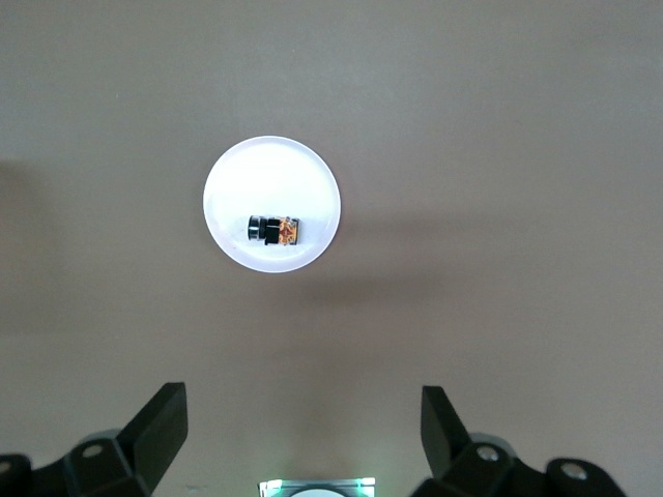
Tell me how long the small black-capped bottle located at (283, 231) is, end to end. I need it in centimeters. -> Roughly 6.6 cm.
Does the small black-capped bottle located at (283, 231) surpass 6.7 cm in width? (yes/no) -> No.
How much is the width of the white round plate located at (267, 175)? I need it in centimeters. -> Roughly 18.5 cm.
